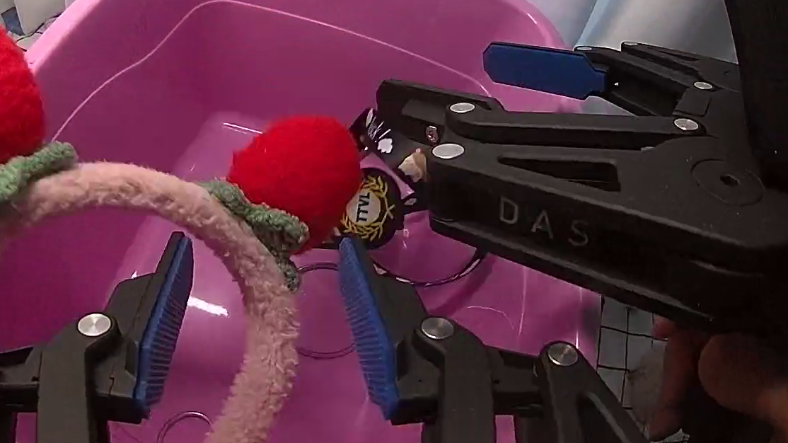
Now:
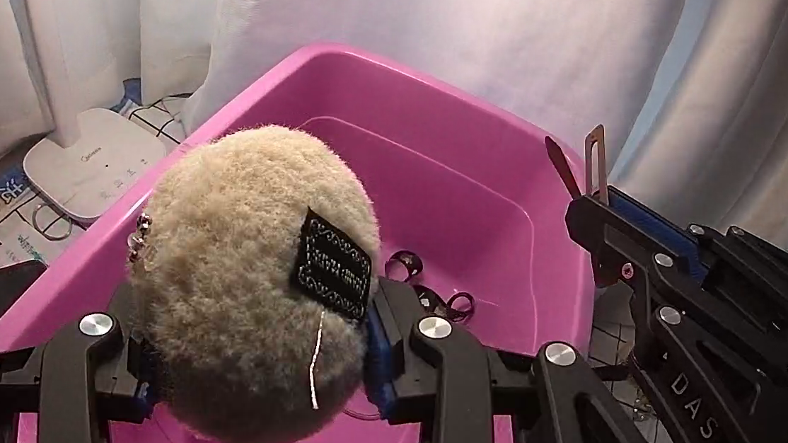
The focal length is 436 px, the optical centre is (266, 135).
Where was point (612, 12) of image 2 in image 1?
out of view
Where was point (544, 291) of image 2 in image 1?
hidden
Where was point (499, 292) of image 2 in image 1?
hidden
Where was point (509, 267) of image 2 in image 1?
hidden
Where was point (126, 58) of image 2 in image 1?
out of view
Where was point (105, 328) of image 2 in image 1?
on the gripper
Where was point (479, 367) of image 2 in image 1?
on the gripper
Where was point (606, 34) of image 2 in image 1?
out of view
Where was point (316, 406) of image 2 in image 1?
moved
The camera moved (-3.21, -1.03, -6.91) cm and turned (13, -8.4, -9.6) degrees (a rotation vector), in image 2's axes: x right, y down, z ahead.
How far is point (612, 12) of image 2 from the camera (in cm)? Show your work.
In image 1: out of view, so can't triangulate
Depth ≈ 19.9 cm
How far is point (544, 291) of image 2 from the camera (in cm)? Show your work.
In image 1: hidden, so can't triangulate
Depth ≈ 22.8 cm
